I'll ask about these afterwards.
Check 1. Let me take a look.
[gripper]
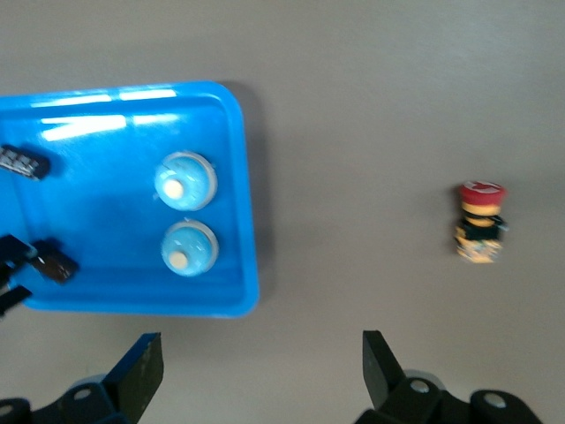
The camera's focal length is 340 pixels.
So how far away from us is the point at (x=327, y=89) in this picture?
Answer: 340 millimeters.
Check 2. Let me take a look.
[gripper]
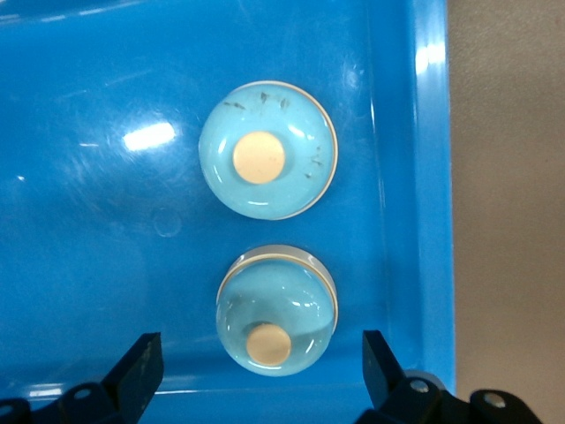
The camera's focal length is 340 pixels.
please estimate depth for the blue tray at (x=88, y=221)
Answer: 188 millimeters.
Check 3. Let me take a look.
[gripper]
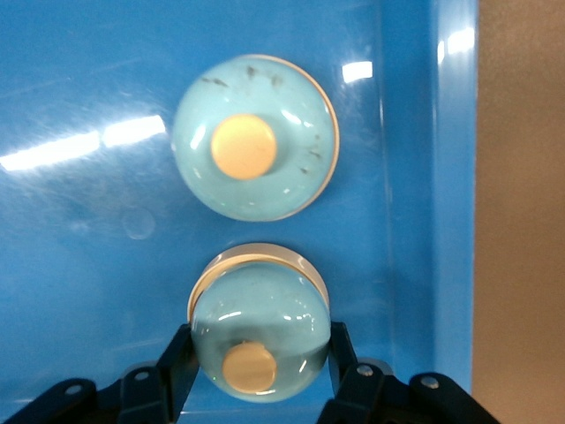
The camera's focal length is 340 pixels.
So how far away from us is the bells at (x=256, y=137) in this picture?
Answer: 103 millimeters.
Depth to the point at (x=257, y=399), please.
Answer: 132 millimeters.
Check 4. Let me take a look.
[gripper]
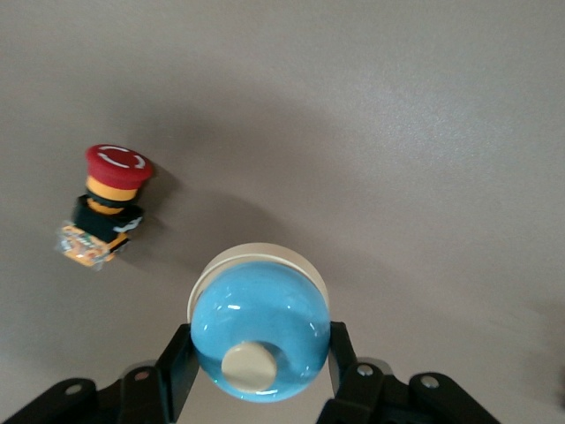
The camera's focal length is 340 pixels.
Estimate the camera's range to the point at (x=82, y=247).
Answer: 223 millimeters.
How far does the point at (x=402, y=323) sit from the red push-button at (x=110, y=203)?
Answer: 216 millimeters.
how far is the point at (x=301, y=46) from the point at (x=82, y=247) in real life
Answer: 190 millimeters.
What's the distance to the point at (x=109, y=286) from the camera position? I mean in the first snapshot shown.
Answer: 448 millimeters.
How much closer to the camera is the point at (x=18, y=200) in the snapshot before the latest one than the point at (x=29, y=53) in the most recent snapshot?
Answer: 61 millimeters.
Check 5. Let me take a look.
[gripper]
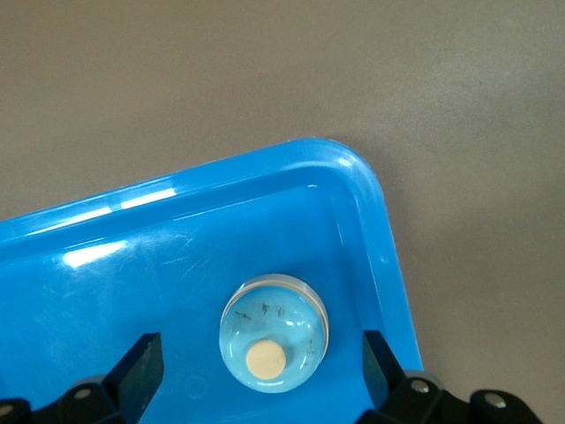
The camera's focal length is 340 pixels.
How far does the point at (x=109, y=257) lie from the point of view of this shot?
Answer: 218 millimeters.
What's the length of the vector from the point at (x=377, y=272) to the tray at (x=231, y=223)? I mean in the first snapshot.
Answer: 178 millimeters.
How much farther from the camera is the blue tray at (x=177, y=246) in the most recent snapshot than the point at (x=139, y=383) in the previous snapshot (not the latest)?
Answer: 105 millimeters.
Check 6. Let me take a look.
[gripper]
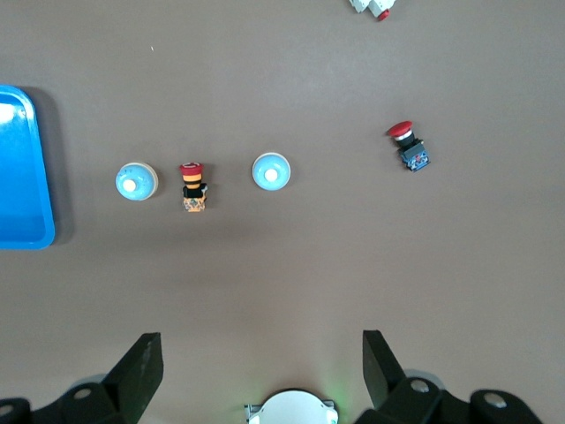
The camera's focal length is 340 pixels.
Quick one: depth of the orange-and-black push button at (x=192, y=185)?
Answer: 559 millimeters.
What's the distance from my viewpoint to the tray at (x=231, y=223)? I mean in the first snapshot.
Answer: 397 millimeters.
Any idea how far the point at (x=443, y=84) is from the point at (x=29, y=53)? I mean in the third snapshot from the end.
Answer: 262 millimeters.
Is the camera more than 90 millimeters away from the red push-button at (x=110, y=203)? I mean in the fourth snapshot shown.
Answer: Yes.
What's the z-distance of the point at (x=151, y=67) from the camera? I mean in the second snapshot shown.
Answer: 166 millimeters.
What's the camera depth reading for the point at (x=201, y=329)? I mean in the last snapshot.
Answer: 666 millimeters.
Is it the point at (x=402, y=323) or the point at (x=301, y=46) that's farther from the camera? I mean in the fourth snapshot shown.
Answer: The point at (x=402, y=323).
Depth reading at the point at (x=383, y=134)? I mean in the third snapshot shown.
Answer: 141 millimeters.
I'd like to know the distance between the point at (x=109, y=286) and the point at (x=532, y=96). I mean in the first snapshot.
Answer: 525 millimeters.
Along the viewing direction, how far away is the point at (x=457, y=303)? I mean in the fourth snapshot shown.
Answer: 240 millimeters.
